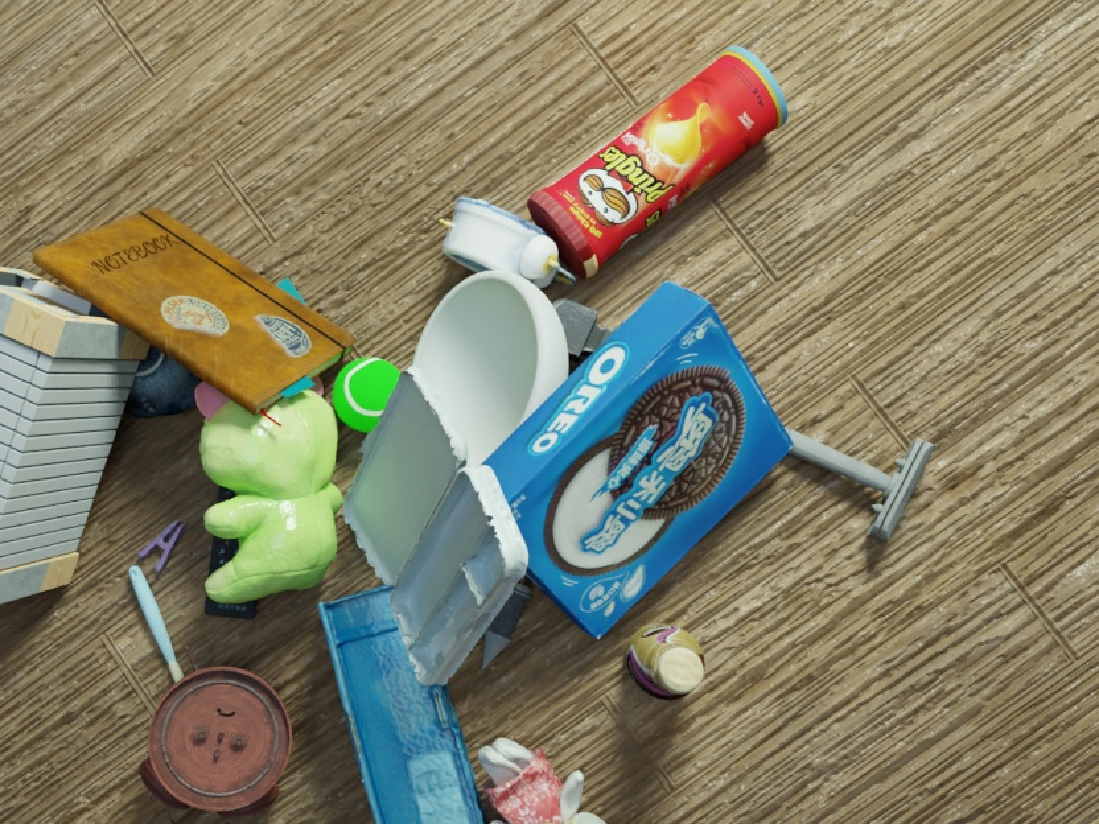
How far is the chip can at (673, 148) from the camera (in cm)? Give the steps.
Edges: (555, 240), (773, 75)
True span parallel to the image plane ≈ 23.3 cm
Apparent span = √((773 - 555)² + (240 - 75)²) = 273 px
Focal length ≈ 1210 px
Distance = focal length · true span / apparent span = 1210 · 23.3 / 273 = 103.3 cm
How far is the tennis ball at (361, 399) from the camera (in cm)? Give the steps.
Edges: (380, 357), (346, 425)
True span parallel to the image plane ≈ 6.6 cm
Apparent span = √((380 - 346)² + (425 - 357)²) = 76 px
Distance = focal length · true span / apparent span = 1210 · 6.6 / 76 = 105.1 cm
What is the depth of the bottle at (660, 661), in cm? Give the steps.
Edges: (626, 661), (704, 661)
True span parallel to the image plane ≈ 6.2 cm
Apparent span = 704 - 626 = 78 px
Distance = focal length · true span / apparent span = 1210 · 6.2 / 78 = 96.2 cm
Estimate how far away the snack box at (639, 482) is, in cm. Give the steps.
Edges: (741, 353), (528, 568)
True span parallel to the image plane ≈ 24.1 cm
Apparent span = √((741 - 528)² + (568 - 353)²) = 303 px
Distance = focal length · true span / apparent span = 1210 · 24.1 / 303 = 96.2 cm
